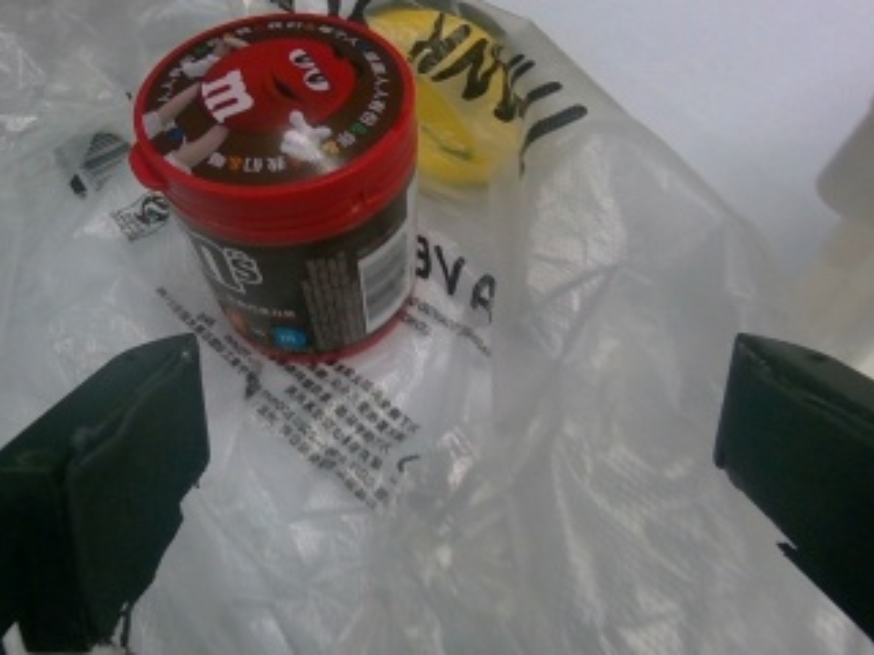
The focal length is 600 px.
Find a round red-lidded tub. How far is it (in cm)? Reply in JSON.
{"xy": [274, 151], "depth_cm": 12.3}
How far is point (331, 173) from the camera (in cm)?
12.2
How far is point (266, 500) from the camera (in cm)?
15.4
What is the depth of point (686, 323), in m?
0.118
